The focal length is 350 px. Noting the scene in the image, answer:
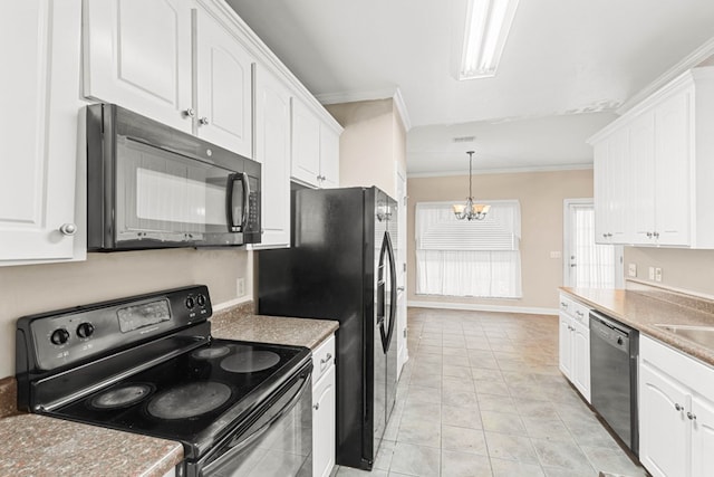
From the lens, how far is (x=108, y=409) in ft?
3.29

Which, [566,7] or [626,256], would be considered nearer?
[566,7]

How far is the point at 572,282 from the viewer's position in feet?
19.7

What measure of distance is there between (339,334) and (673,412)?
172 cm

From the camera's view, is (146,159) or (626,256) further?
(626,256)

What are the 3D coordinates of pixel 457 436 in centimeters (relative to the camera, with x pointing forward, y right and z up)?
(241, 70, -137)

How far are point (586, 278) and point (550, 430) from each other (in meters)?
4.46

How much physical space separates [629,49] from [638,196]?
1.03 meters

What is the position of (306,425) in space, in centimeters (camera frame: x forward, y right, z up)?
(146, -21, -78)

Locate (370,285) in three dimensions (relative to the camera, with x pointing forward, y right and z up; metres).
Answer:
(2.00, 0.08, -0.27)

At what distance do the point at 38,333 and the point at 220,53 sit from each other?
1.17 meters

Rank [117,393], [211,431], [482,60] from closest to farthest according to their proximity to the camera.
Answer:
[211,431]
[117,393]
[482,60]

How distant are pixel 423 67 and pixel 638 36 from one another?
131cm

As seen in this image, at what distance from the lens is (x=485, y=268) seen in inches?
250

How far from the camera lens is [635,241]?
8.75 ft

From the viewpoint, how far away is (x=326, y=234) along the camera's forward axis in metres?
2.07

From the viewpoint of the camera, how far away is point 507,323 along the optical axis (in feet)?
17.9

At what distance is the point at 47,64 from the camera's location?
32.2 inches

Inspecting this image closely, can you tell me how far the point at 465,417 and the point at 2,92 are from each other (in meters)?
3.00

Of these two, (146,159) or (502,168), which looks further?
(502,168)

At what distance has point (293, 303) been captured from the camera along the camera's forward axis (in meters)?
2.11

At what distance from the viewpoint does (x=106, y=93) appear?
94cm

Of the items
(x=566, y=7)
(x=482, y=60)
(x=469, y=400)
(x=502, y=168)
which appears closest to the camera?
(x=566, y=7)
